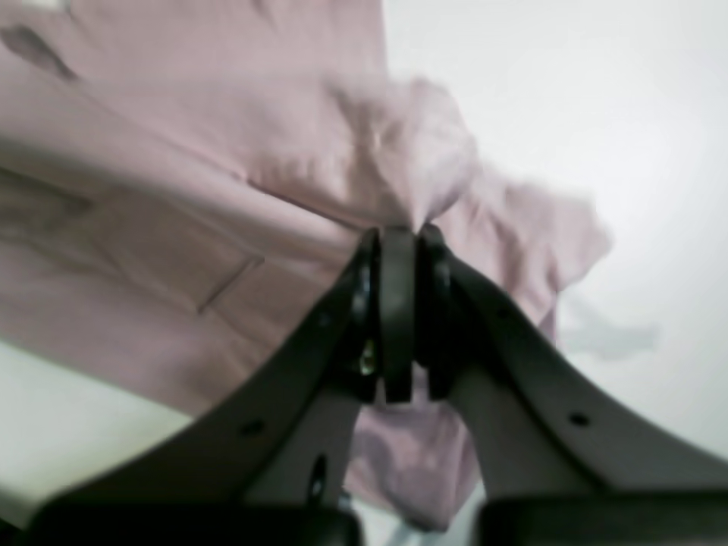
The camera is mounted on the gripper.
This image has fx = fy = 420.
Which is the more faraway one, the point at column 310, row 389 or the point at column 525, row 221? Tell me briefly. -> That's the point at column 525, row 221.
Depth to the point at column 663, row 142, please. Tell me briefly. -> About 21.6 centimetres.
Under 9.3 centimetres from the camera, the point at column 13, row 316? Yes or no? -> No.
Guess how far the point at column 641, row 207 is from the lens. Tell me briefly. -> 21.7 centimetres from the camera.
